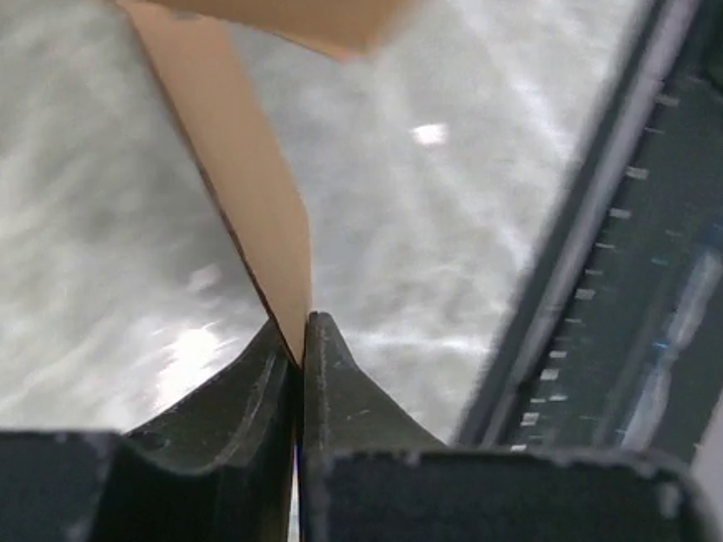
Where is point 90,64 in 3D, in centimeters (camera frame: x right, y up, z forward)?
(-8.9, 6.8, 20.7)

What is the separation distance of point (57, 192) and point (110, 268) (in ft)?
0.10

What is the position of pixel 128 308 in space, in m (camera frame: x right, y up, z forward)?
(-0.082, -0.013, 0.227)

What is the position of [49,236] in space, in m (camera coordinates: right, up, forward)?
(-0.104, 0.011, 0.212)

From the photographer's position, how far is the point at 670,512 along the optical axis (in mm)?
33

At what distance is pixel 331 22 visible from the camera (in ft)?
0.78

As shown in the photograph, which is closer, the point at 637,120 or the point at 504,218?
the point at 504,218

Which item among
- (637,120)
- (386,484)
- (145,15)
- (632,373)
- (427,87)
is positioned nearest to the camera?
(386,484)

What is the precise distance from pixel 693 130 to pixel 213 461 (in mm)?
318

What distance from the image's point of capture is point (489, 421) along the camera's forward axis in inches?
11.97

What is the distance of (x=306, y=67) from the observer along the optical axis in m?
0.24

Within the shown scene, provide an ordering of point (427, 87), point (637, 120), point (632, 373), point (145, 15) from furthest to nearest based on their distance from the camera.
1. point (632, 373)
2. point (637, 120)
3. point (427, 87)
4. point (145, 15)

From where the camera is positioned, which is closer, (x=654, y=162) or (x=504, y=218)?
(x=504, y=218)

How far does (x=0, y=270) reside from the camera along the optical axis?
0.21m

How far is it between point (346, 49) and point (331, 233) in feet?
0.23

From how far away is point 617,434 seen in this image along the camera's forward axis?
33.2 cm

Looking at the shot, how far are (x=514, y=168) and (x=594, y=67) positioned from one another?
0.06 meters

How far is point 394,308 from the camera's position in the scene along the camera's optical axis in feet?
0.89

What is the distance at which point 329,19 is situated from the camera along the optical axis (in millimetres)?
236

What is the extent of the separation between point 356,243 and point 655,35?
0.572 feet

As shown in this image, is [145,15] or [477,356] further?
[477,356]

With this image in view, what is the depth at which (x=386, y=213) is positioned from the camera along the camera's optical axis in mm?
261

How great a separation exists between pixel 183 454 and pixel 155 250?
0.17m
